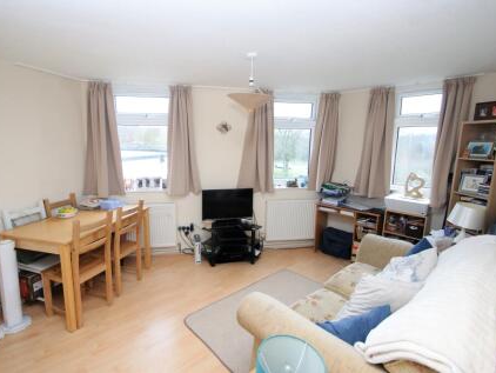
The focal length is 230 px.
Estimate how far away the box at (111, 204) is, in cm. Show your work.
Edges: (99, 205), (123, 202)
True size ≈ 30.5 cm
Size in the image = √((123 - 99)² + (205 - 202)²) = 24 px
Distance from the camera = focal length × true size / size in the image = 230 × 30.5 / 24 = 292.3 cm
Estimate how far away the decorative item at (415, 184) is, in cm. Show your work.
Edges: (414, 172), (414, 198)
True size ≈ 30.9 cm
Size in the image = 198 - 172 = 26 px
Distance from the camera = focal length × true size / size in the image = 230 × 30.9 / 26 = 273.3 cm
